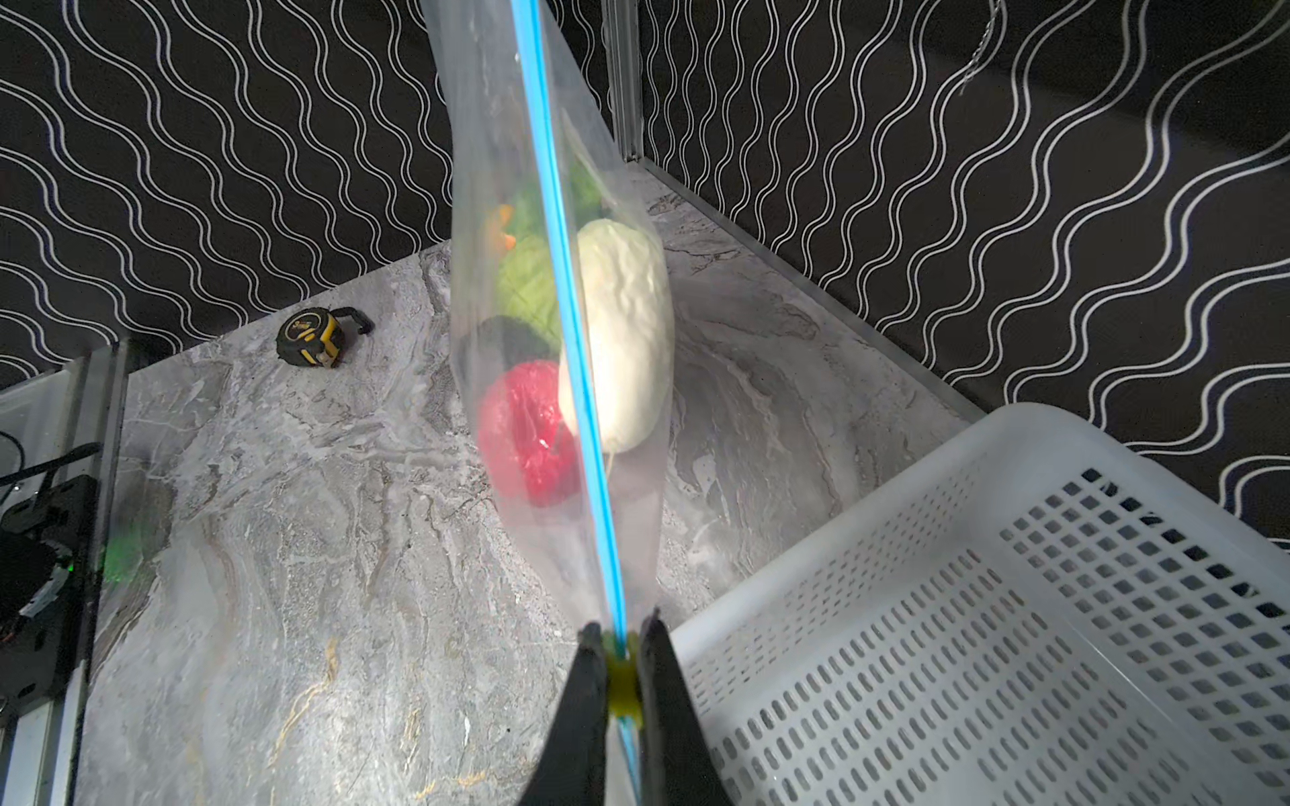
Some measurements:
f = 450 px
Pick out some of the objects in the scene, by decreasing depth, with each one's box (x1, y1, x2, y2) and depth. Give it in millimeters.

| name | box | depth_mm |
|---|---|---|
| yellow black tape measure | [276, 307, 373, 367] | 484 |
| white plastic basket | [673, 404, 1290, 806] | 306 |

